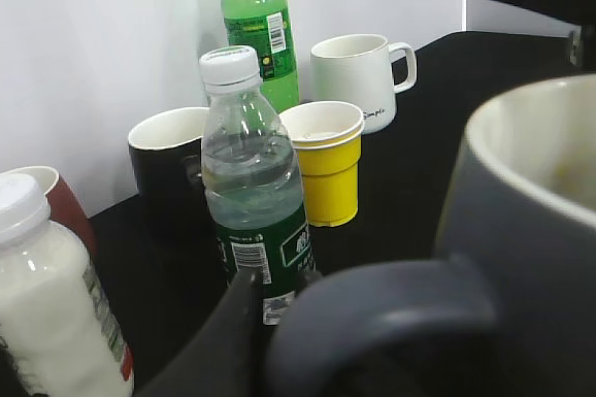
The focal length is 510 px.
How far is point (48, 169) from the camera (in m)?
0.395
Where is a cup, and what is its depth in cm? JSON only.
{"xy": [164, 137], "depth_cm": 45.2}
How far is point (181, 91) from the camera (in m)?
0.525
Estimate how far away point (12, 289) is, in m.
0.231
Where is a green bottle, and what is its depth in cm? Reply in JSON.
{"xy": [256, 9], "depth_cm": 45.2}
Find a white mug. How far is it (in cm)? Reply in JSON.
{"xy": [352, 65], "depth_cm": 52.5}
